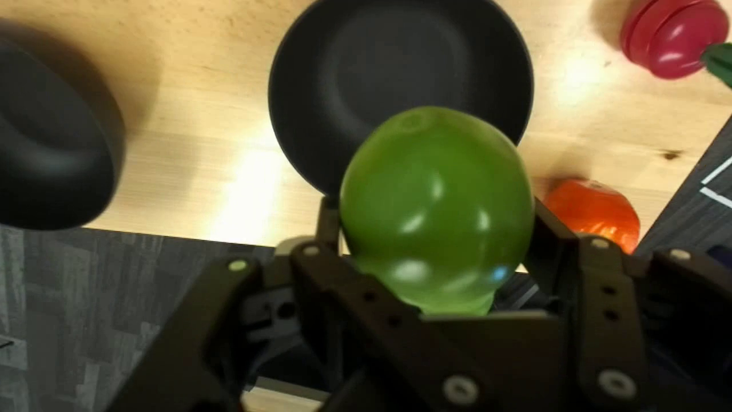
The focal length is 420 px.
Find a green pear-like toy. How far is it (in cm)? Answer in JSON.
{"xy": [437, 194], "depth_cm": 12.2}
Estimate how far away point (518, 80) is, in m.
0.274
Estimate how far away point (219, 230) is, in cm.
42.3
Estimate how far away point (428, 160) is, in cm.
12.5
